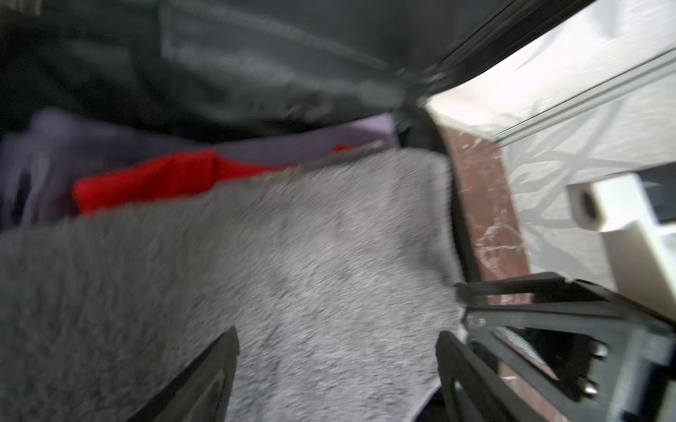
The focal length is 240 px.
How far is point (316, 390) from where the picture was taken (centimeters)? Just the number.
14.7
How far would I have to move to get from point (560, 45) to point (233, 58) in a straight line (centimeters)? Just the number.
53.8
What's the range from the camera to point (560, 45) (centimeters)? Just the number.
40.6
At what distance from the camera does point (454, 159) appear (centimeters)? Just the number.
50.8
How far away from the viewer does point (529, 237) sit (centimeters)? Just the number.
64.9
